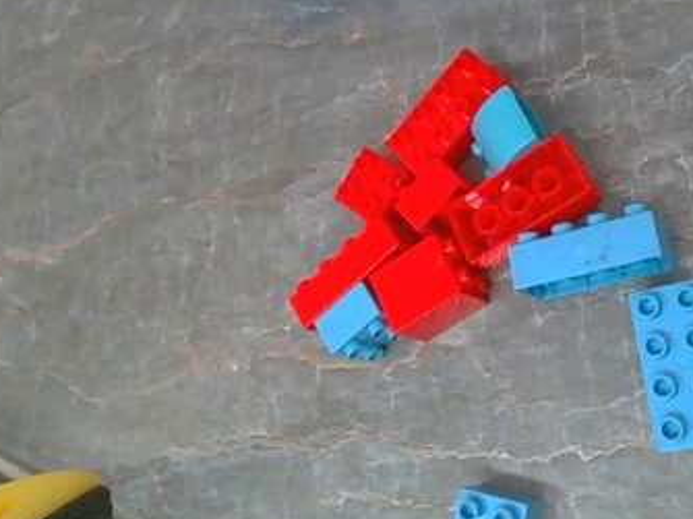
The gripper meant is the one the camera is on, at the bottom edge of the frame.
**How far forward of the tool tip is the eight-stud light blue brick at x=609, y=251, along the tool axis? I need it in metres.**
About 0.217 m

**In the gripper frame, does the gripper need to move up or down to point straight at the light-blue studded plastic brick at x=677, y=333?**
Down

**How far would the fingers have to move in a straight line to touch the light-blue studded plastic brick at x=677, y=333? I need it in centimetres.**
About 24.4 cm

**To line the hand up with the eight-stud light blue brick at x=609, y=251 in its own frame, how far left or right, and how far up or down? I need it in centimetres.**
Right by 6.7 cm; down by 8.7 cm

